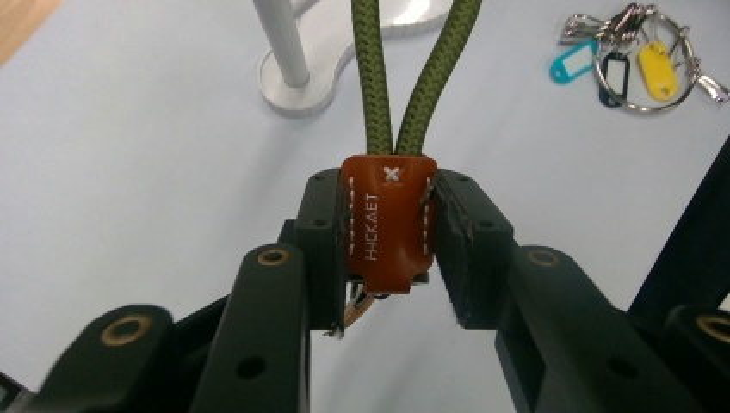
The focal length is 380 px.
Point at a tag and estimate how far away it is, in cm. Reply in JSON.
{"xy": [388, 179], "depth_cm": 9.0}
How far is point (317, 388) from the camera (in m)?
0.268
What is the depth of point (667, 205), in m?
0.293
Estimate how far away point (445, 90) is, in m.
0.298
